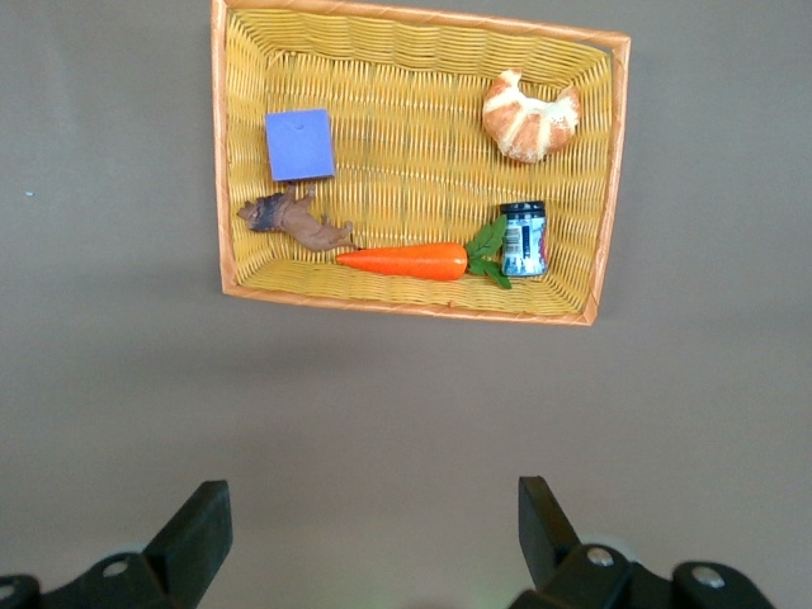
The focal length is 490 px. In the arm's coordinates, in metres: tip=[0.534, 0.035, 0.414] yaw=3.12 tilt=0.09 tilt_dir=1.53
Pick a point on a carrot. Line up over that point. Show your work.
Carrot: pixel (444, 260)
Spot straight below the gripper: (395, 292)
Offset right in the picture ≈ 0.053 m
Offset up in the picture ≈ 0.031 m
Picture right, in the arm's axes = (cos(yaw), sin(yaw)) = (cos(3.12), sin(3.12)) = (-1.000, 0.022)
Picture up, in the arm's axes = (-sin(yaw), cos(yaw)) = (-0.022, -1.000)
Move = offset right · picture right + offset up · picture up = 0.053 · (-1.000, 0.022) + 0.031 · (-0.022, -1.000) = (-0.054, -0.030) m
New position = tip + move = (0.534, 0.035) + (-0.054, -0.030) = (0.480, 0.005) m
Length of the move = √((-0.054)² + (-0.030)²) = 0.062 m
Lined up to begin with (within 0.02 m)? 0.062 ≥ 0.02, so no
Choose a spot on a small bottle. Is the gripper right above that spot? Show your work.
Small bottle: pixel (523, 253)
Spot straight below the gripper: (395, 292)
Offset right in the picture ≈ 0.135 m
Offset up in the picture ≈ 0.040 m
Picture right, in the arm's axes = (cos(yaw), sin(yaw)) = (cos(3.12), sin(3.12)) = (-1.000, 0.022)
Picture up, in the arm's axes = (-sin(yaw), cos(yaw)) = (-0.022, -1.000)
Move = offset right · picture right + offset up · picture up = 0.135 · (-1.000, 0.022) + 0.040 · (-0.022, -1.000) = (-0.136, -0.037) m
New position = tip + move = (0.534, 0.035) + (-0.136, -0.037) = (0.398, -0.002) m
Length of the move = √((-0.136)² + (-0.037)²) = 0.141 m
Lined up (within 0.02 m)? 0.141 ≥ 0.02, so no
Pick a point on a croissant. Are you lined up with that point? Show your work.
Croissant: pixel (530, 127)
Spot straight below the gripper: (395, 292)
Offset right in the picture ≈ 0.138 m
Offset up in the picture ≈ 0.166 m
Picture right, in the arm's axes = (cos(yaw), sin(yaw)) = (cos(3.12), sin(3.12)) = (-1.000, 0.022)
Picture up, in the arm's axes = (-sin(yaw), cos(yaw)) = (-0.022, -1.000)
Move = offset right · picture right + offset up · picture up = 0.138 · (-1.000, 0.022) + 0.166 · (-0.022, -1.000) = (-0.142, -0.163) m
New position = tip + move = (0.534, 0.035) + (-0.142, -0.163) = (0.392, -0.128) m
Length of the move = √((-0.142)² + (-0.163)²) = 0.216 m
Lined up (within 0.02 m)? 0.216 ≥ 0.02, so no
